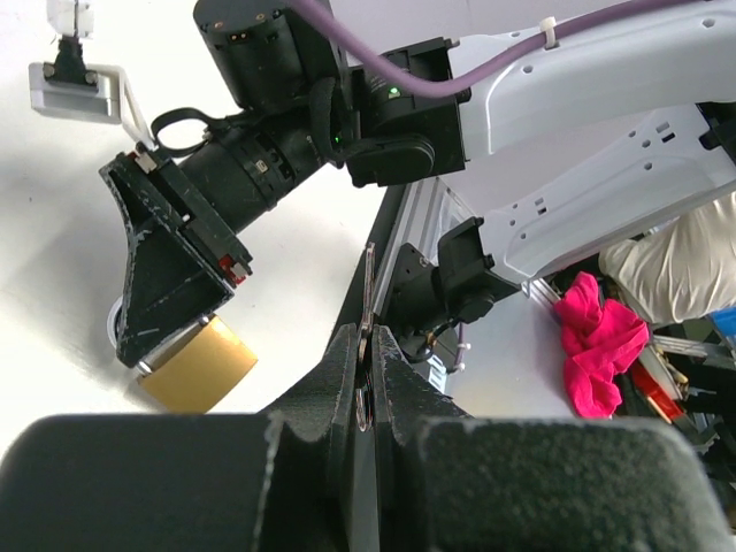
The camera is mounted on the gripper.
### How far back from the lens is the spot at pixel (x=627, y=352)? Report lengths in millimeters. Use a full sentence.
From where the picture was taken, the spot at pixel (x=627, y=352) is about 781 mm away.

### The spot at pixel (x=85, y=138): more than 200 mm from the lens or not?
Yes.

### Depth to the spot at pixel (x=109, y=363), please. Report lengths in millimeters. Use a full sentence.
From the look of it, the spot at pixel (x=109, y=363) is 302 mm from the camera.

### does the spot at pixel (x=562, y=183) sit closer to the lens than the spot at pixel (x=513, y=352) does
Yes.

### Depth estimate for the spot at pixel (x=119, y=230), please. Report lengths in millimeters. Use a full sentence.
The spot at pixel (x=119, y=230) has a depth from the camera of 343 mm.

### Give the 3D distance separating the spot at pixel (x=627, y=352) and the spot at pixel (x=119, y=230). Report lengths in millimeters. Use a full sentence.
Measured in 3D, the distance from the spot at pixel (x=627, y=352) to the spot at pixel (x=119, y=230) is 792 mm.

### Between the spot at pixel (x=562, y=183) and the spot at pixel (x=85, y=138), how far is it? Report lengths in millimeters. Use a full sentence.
The Euclidean distance from the spot at pixel (x=85, y=138) to the spot at pixel (x=562, y=183) measures 398 mm.

